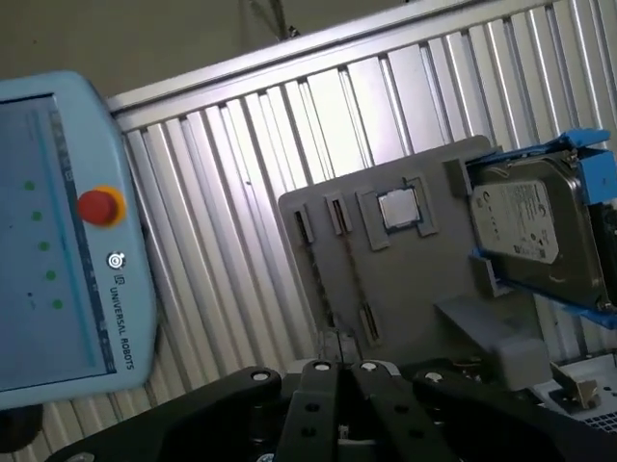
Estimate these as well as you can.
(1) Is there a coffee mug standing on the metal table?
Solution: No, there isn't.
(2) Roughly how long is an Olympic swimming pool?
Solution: 50 metres
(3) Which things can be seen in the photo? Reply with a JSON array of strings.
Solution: ["robot control tablet", "red stop button", "ribbed metal table", "grey fixture plate", "square silver chip", "hard drive", "blue drive bracket", "black gripper"]
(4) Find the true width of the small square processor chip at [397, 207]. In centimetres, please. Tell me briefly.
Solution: About 3.4 cm.
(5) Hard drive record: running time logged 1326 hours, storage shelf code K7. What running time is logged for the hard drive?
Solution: The hard drive's logged running time is 1326 hours.
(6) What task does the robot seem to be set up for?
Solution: It seems to be set up for handling or assembling computer parts held on a grey fixture plate.
